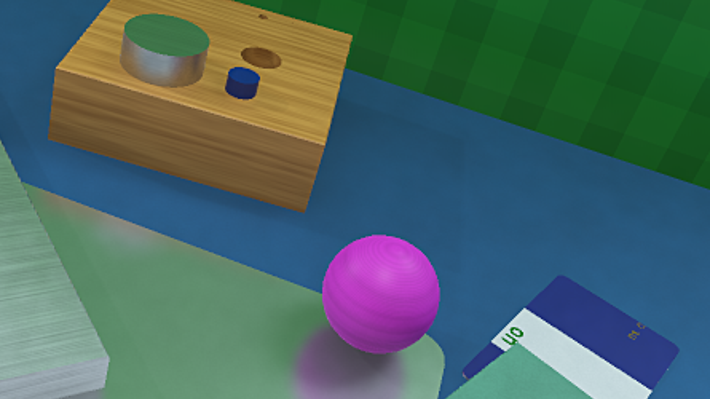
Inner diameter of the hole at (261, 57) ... 0.7 inches
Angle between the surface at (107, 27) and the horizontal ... 0°
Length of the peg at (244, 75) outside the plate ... 0.3 inches
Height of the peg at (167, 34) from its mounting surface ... 0.6 inches
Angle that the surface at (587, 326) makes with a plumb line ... 90°
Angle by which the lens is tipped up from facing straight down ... 56°
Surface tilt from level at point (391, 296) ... 50°
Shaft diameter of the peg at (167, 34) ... 1.3 inches
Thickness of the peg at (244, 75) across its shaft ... 0.5 inches
